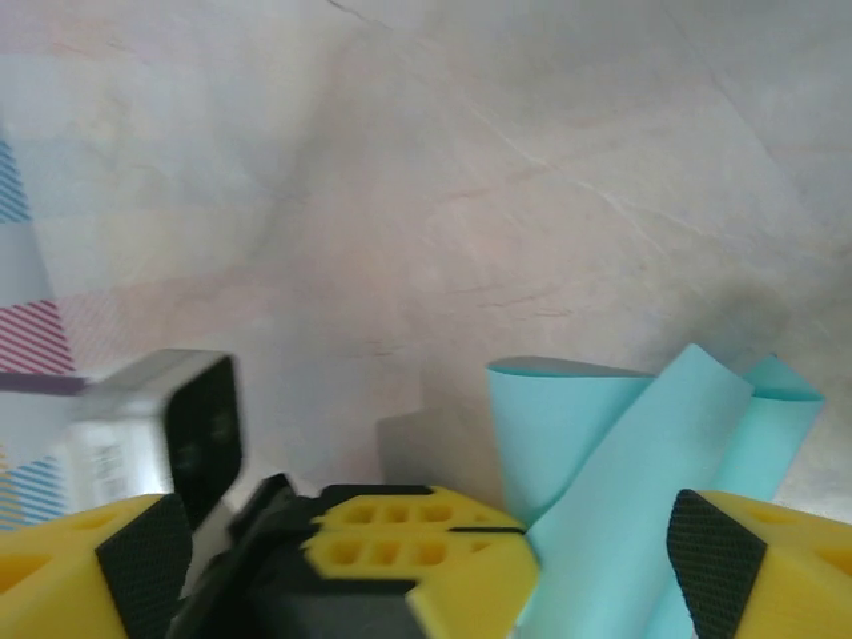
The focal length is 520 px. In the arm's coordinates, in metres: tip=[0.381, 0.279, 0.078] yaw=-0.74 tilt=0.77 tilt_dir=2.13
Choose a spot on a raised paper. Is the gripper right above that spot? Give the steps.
Raised paper: at (626, 453)
Going straight down, the gripper lands at: (590, 405)
Offset right in the image ≈ 0.012 m
Offset up in the image ≈ -0.008 m
Image right, in the arm's axes = (cos(yaw), sin(yaw)) = (cos(-0.74), sin(-0.74)) = (0.738, -0.674)
Image up, in the arm's axes = (-sin(yaw), cos(yaw)) = (0.674, 0.738)
Move = offset right × image right + offset up × image up = 0.012 × (0.738, -0.674) + (-0.008) × (0.674, 0.738) = (0.003, -0.014) m
New position = tip + move = (0.381, 0.279) + (0.003, -0.014) = (0.384, 0.265) m
Distance to move = √(0.003² + (-0.014)²) = 0.014 m
Lined up (within 0.02 m)? 0.014 < 0.02, so yes
